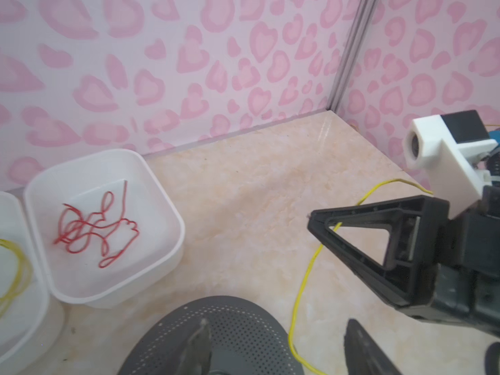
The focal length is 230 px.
1. Straight-line distance, gripper fingertips to the grey perforated spool seen at (241, 337)? Roughly is fine. Don't use digits.
Two hundred millimetres.
